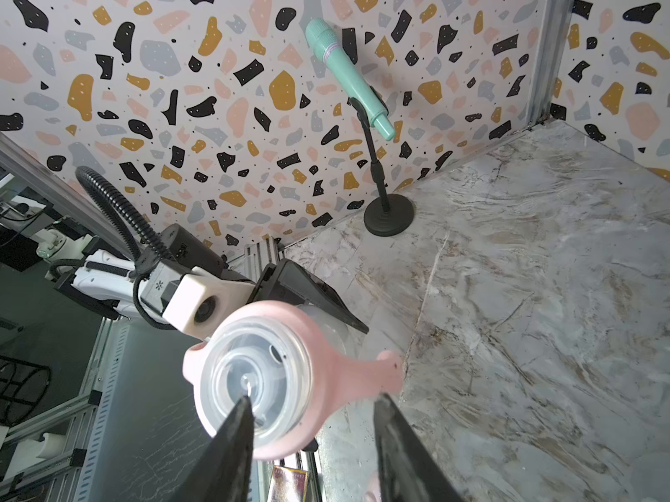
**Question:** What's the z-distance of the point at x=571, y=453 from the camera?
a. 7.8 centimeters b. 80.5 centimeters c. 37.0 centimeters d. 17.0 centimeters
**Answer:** c

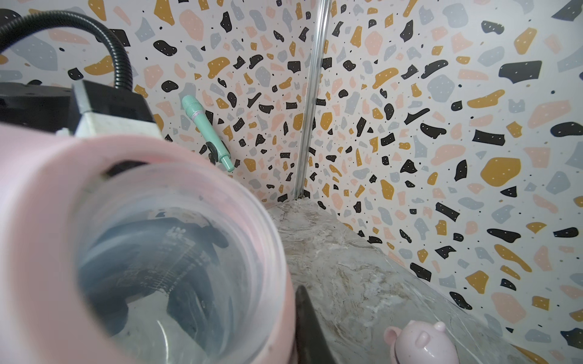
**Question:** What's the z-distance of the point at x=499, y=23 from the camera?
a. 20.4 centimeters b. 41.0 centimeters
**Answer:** b

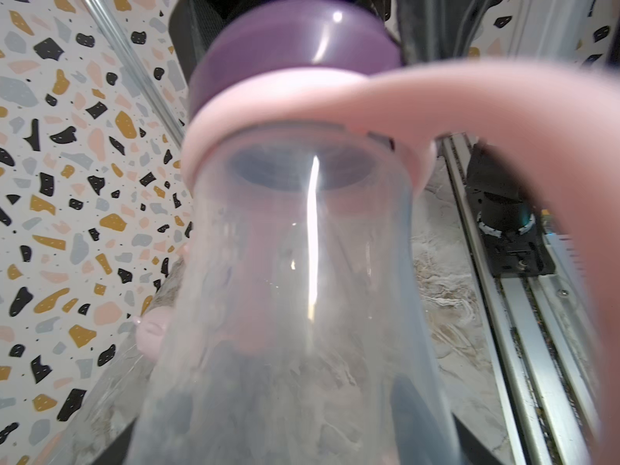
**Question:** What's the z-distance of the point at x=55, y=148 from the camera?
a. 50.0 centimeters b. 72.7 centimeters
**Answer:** a

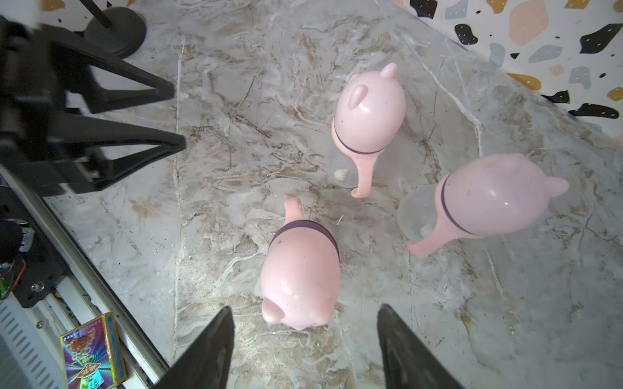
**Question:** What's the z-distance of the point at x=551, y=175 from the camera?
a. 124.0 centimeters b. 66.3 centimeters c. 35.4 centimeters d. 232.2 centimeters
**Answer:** c

